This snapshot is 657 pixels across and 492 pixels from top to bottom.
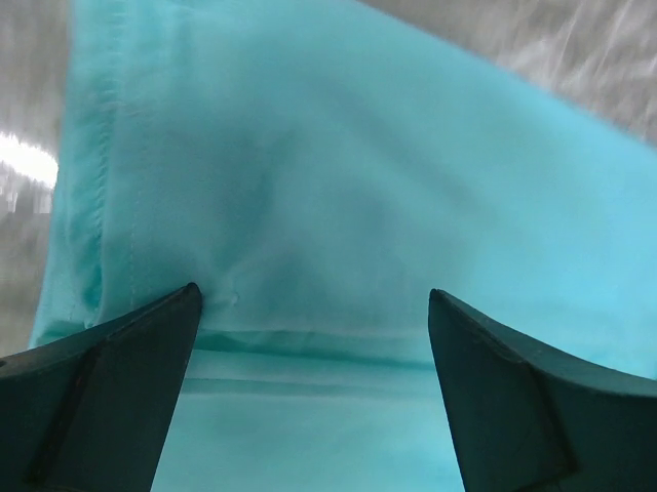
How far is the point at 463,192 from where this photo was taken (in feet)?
0.55

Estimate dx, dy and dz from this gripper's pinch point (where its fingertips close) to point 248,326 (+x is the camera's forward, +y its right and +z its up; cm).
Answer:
(0.3, -2.4, -1.2)

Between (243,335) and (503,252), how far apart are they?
0.12 meters

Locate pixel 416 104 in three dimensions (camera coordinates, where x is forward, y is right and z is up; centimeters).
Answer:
(14.8, 3.3, 5.4)

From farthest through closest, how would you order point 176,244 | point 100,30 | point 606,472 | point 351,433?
point 351,433 → point 176,244 → point 100,30 → point 606,472

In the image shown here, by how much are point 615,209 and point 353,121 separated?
0.475ft

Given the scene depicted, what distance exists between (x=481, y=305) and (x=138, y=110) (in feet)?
0.53

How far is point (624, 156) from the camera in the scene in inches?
7.43

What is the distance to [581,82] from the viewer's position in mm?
171

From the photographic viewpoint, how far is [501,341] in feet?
0.31

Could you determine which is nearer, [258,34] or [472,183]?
[258,34]

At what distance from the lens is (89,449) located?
8.3 centimetres

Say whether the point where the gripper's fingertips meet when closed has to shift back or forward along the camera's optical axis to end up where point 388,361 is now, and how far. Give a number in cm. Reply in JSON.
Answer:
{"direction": "forward", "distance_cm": 2.9}

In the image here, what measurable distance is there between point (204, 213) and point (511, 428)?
109 millimetres

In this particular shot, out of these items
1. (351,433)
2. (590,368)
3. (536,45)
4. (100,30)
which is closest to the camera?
(590,368)

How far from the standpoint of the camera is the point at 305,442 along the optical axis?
180 mm

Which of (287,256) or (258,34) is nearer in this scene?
(258,34)

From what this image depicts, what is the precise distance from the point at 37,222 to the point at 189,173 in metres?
0.05

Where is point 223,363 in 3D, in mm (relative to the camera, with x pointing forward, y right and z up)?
(157, -41, -45)

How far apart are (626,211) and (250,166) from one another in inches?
7.32

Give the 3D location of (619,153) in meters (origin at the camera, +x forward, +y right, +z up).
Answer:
(0.187, 0.138, 0.045)

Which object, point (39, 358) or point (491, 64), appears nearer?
point (39, 358)

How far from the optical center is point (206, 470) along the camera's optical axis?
0.555ft

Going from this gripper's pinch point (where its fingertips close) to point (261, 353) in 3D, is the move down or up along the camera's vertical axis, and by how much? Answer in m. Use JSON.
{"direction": "down", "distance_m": 0.024}

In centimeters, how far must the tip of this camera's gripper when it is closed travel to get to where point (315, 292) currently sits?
0.7

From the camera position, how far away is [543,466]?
0.07m

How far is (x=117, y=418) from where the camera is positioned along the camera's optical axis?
3.70 inches
